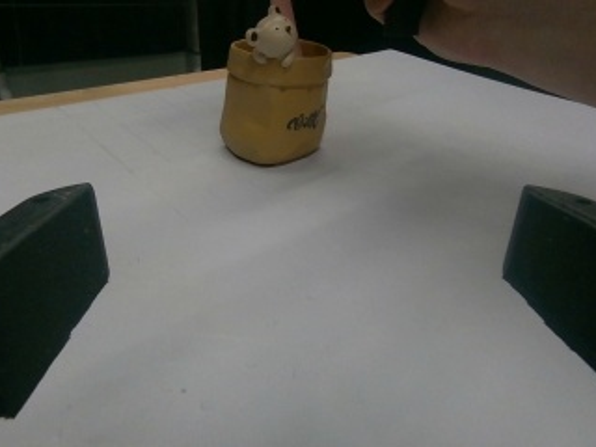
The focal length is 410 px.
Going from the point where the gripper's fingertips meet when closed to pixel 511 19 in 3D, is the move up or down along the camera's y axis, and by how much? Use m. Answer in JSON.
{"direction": "up", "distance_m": 0.111}

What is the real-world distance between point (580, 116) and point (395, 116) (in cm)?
24.3

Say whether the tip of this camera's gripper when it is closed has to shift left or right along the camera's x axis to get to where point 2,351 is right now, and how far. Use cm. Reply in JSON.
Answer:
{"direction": "left", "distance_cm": 4.4}

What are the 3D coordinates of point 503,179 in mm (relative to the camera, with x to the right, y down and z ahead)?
(165, -35, 328)

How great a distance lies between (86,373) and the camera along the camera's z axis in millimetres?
155

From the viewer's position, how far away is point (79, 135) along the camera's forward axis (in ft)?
1.069

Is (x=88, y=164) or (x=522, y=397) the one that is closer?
(x=522, y=397)

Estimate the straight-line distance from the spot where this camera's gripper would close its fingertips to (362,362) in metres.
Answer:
0.094

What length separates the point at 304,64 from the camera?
0.917 feet

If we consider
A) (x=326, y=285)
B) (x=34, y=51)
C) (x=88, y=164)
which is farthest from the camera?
(x=34, y=51)

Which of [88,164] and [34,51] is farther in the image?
[34,51]

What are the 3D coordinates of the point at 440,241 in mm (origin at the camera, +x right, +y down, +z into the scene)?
(87, 11, 250)

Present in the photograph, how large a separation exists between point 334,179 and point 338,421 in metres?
0.186

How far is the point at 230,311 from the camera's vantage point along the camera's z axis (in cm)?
18.8

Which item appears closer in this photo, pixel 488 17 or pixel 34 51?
pixel 488 17

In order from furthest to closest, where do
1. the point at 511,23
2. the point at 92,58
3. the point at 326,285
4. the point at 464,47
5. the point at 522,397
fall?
the point at 92,58
the point at 464,47
the point at 511,23
the point at 326,285
the point at 522,397

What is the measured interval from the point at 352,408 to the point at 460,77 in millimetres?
561

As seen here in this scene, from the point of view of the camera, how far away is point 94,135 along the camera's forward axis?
0.328 m

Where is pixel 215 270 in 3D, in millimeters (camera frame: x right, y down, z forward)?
(-43, 25, 209)

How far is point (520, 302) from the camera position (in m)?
0.213

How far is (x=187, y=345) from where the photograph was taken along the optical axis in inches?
6.72

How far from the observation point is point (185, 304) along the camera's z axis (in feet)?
0.621

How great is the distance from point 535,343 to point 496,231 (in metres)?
0.092

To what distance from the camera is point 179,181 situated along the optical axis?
0.916 feet

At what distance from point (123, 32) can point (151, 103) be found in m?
1.461

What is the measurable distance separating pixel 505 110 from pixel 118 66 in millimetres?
1595

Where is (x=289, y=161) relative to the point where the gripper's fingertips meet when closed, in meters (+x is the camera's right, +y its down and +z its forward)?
(-0.008, -0.044, 0.207)
